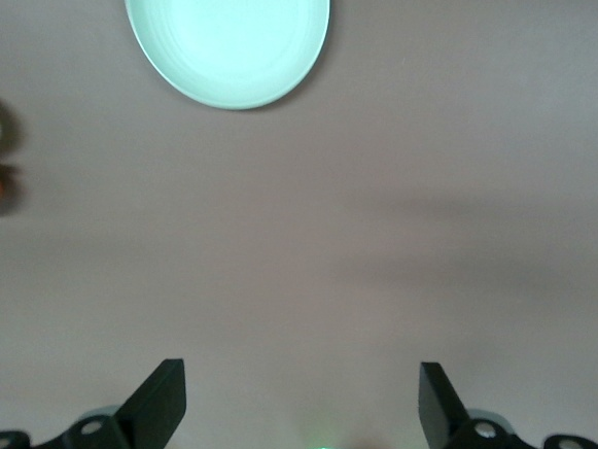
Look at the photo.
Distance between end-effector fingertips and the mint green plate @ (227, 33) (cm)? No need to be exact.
44 centimetres away.
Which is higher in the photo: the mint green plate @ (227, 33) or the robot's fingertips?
The mint green plate @ (227, 33) is higher in the photo.
